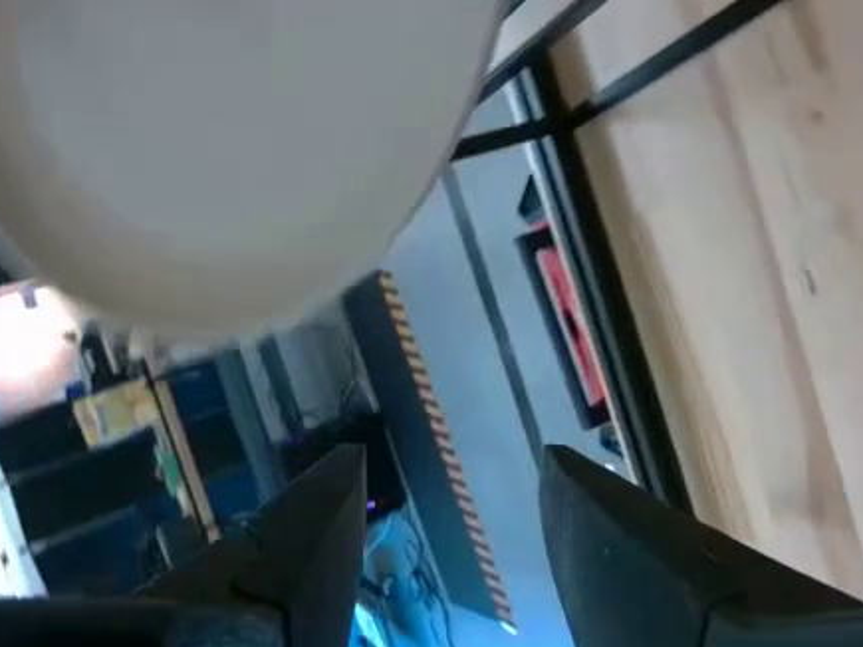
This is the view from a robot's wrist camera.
Input: How far away from the fingertips is the off-white plate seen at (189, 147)? Don't use digits.
Output: thirteen centimetres
